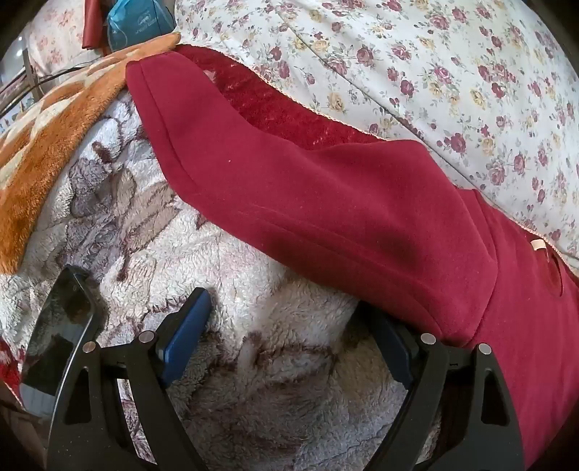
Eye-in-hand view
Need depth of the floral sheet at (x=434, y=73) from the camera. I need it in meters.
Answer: roughly 0.180 meters
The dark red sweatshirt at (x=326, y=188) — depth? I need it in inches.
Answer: roughly 5.4 inches
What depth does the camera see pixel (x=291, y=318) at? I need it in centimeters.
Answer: roughly 9.2 centimeters
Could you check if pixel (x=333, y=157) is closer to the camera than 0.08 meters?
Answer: no
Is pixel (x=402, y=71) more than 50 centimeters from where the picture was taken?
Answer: no
